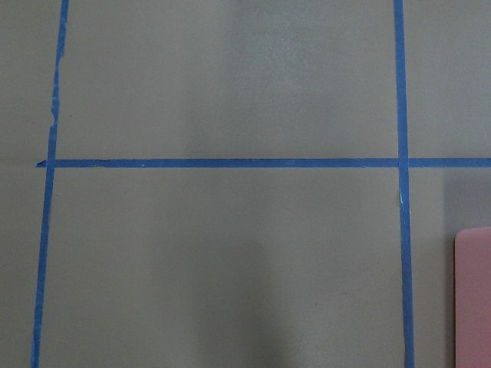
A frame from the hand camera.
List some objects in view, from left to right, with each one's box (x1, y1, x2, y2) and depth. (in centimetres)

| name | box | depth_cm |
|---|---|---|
| blue tape | [31, 0, 69, 368] | 41.7 |
| blue tape | [55, 158, 398, 168] | 38.4 |
| blue tape | [394, 0, 414, 368] | 36.9 |
| blue tape | [410, 158, 491, 168] | 37.9 |
| pink box | [455, 228, 491, 368] | 32.9 |

